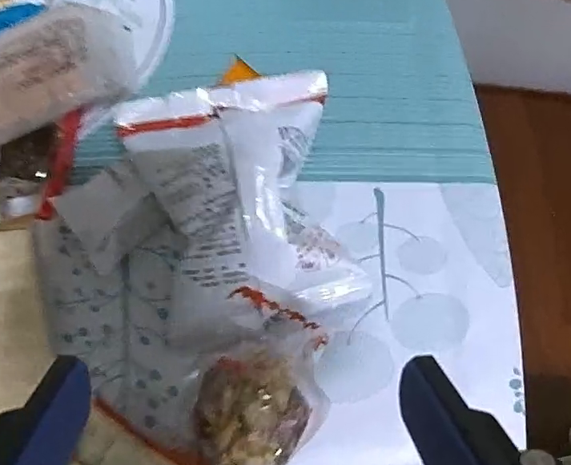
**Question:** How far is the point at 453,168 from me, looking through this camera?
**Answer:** 24.9 cm.

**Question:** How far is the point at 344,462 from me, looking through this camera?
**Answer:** 20.0 cm.

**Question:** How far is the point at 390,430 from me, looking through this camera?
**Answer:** 20.4 cm.

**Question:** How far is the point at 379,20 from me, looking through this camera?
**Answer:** 28.5 cm.

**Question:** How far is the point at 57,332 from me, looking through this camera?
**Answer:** 22.0 cm.

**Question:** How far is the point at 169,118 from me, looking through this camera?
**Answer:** 20.2 cm.

